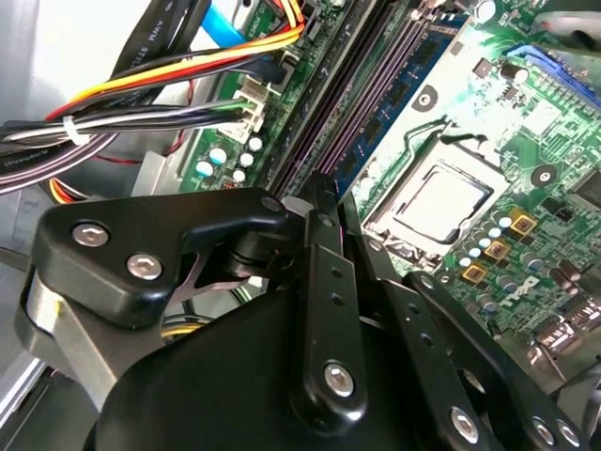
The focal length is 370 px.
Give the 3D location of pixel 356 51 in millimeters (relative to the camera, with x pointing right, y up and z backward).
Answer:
(23, 69, -149)

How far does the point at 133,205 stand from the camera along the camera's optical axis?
8.7 cm

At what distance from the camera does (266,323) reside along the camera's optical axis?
0.263 ft

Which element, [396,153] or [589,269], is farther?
[589,269]

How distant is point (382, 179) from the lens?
0.596ft

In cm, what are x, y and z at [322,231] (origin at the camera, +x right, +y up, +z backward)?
(0.8, -0.3, -12.3)

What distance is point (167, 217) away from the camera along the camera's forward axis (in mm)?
89

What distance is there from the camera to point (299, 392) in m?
0.063

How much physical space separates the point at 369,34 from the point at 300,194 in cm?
7.0

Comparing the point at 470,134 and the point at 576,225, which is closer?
the point at 470,134

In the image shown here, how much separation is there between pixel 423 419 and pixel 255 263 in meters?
0.062

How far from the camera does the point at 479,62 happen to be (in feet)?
0.504

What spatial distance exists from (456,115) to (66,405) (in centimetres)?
25.8

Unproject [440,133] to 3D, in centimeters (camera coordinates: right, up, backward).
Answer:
(6.4, 4.0, -16.9)

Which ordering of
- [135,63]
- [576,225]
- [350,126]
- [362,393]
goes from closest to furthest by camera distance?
1. [362,393]
2. [135,63]
3. [350,126]
4. [576,225]

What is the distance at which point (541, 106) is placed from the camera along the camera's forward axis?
0.535 feet

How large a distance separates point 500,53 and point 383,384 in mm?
143

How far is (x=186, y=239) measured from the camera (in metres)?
0.088

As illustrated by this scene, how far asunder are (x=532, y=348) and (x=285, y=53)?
0.775ft

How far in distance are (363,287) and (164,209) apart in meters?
0.061

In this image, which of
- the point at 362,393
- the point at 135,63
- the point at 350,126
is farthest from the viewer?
the point at 350,126

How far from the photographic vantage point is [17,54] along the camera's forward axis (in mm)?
171

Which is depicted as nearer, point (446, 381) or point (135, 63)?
point (446, 381)
